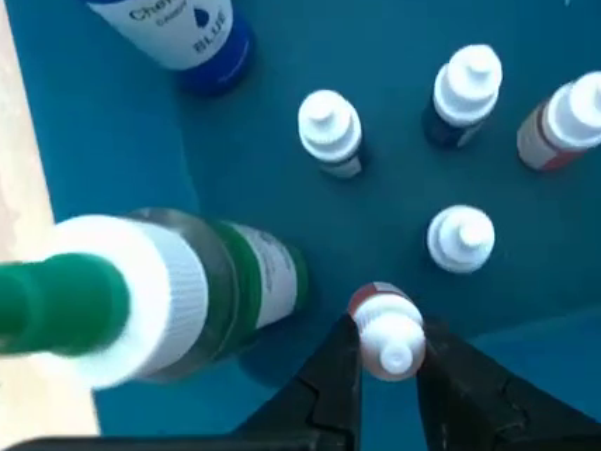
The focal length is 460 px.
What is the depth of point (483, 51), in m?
0.12
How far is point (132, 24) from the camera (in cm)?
12.4
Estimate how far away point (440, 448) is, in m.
0.08
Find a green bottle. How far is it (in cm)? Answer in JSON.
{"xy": [155, 291], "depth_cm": 6.9}
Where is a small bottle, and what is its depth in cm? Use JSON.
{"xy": [569, 124], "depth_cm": 12.6}
